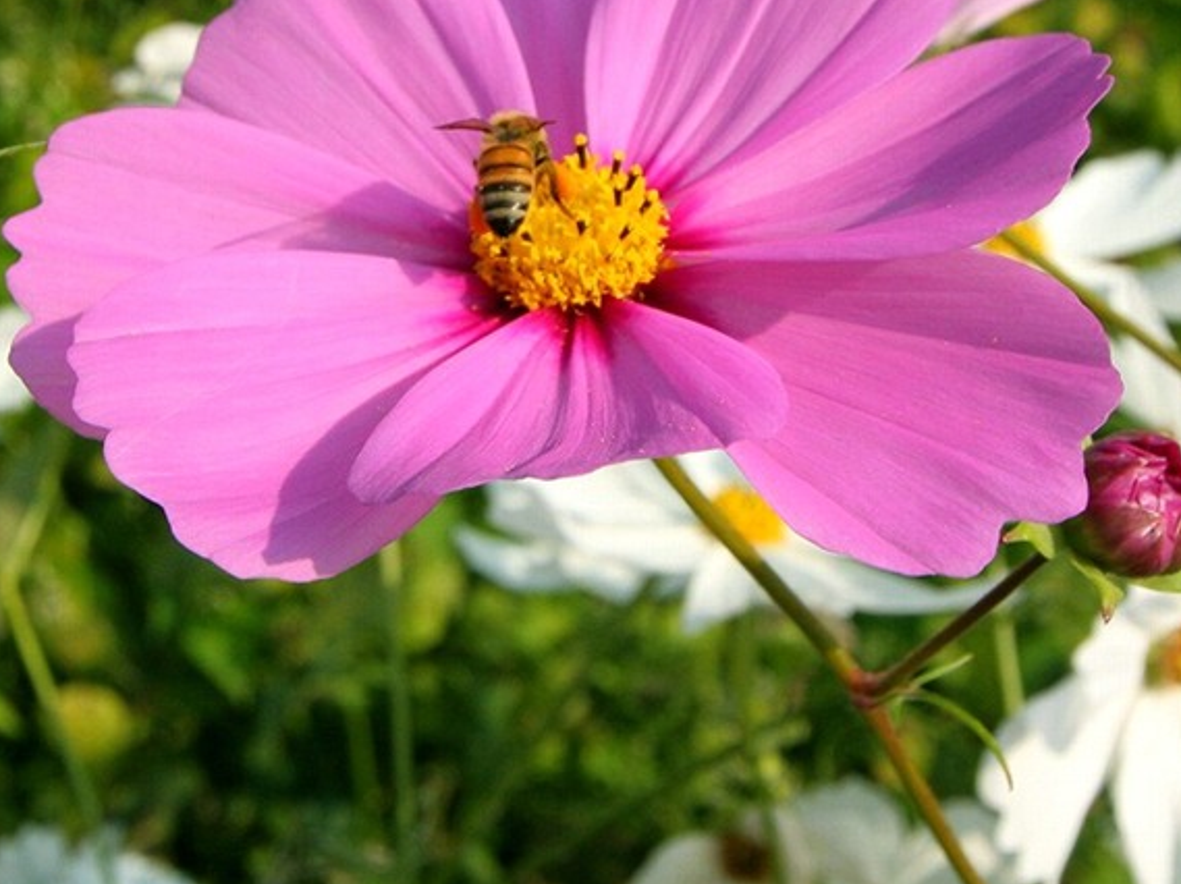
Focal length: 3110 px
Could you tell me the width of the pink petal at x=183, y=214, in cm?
2.4 cm

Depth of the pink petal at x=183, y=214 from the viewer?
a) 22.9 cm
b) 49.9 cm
a

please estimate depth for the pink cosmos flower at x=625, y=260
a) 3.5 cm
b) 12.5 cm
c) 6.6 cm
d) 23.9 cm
d

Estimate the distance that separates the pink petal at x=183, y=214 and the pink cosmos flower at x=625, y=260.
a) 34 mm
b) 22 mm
a

